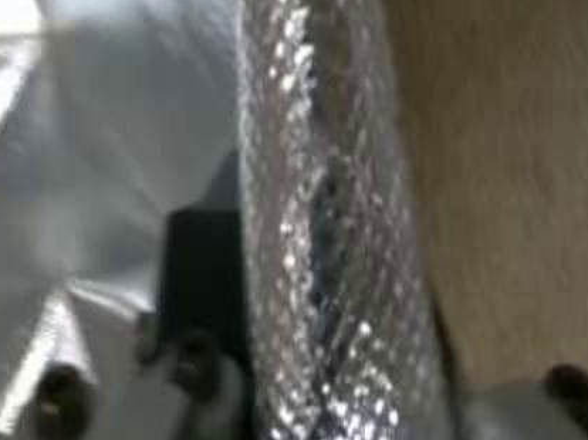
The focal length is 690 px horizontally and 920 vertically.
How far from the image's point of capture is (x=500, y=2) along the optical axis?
0.410 meters

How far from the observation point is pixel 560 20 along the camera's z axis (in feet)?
1.390

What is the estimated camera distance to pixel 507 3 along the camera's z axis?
0.411 m

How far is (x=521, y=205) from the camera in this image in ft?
1.319

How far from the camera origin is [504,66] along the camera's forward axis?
406 millimetres

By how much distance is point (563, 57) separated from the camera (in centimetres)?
42.1

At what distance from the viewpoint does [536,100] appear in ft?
1.347
